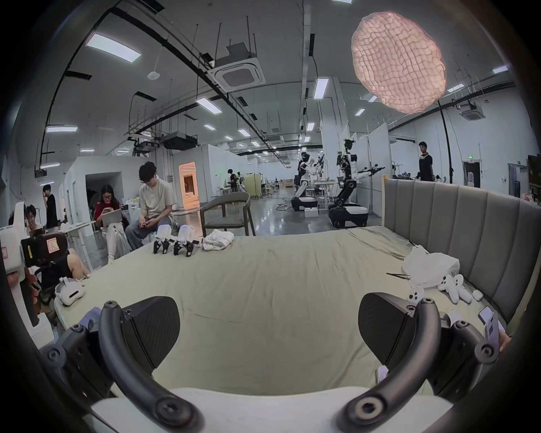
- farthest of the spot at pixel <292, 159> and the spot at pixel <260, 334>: spot at pixel <292, 159>
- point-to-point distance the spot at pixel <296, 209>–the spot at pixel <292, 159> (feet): 13
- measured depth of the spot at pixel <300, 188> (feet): 14
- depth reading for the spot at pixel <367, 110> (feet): 18
